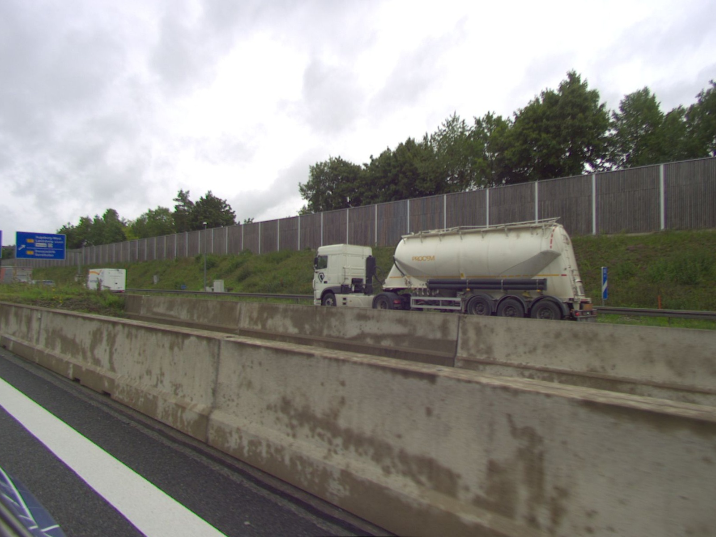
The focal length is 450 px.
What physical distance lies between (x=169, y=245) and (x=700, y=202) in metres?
71.9

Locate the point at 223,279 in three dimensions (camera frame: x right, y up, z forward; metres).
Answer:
(-15.79, -1.24, 52.60)

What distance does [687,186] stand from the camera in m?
27.0

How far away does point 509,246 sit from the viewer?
1663 cm

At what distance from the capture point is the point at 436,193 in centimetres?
4270

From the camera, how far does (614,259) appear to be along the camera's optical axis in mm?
14499

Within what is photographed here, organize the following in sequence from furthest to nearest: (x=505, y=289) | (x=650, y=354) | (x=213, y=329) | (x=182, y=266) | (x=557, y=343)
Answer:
(x=182, y=266) → (x=505, y=289) → (x=213, y=329) → (x=557, y=343) → (x=650, y=354)

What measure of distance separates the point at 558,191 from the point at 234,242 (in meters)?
43.5

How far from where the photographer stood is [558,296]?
15.4m

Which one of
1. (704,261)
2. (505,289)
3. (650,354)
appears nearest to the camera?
(650,354)

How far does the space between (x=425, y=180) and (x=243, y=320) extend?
116 ft

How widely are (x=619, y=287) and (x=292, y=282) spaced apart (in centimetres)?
3203

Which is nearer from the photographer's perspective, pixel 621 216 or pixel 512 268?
pixel 512 268

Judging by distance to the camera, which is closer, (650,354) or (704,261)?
(650,354)

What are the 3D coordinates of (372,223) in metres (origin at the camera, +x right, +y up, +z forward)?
(1.41, 4.37, 44.39)

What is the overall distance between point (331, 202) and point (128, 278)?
77.3ft

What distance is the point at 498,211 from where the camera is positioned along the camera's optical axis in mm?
35411

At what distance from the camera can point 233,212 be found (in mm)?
72300

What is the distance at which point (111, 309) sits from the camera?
51.5ft

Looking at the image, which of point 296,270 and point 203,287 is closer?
point 296,270

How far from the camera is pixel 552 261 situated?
1555 centimetres

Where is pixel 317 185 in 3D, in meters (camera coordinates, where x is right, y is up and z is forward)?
(-4.60, 9.30, 51.11)

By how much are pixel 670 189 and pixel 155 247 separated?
76.0m
